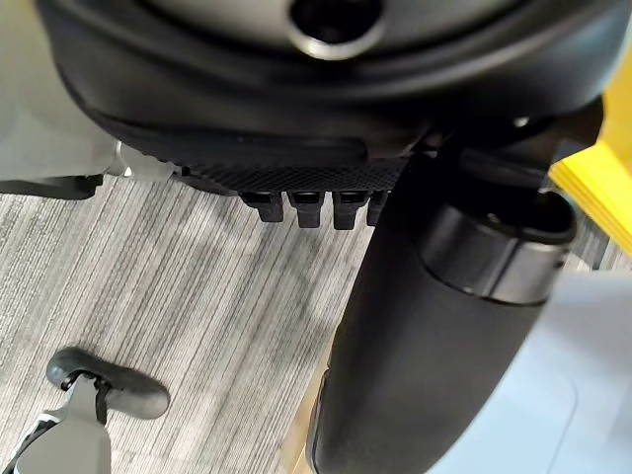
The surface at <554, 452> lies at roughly twenty-seven centimetres from the camera.
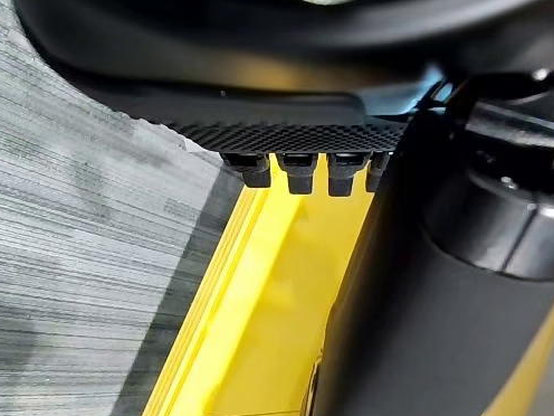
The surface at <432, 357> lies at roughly seven centimetres from the camera.
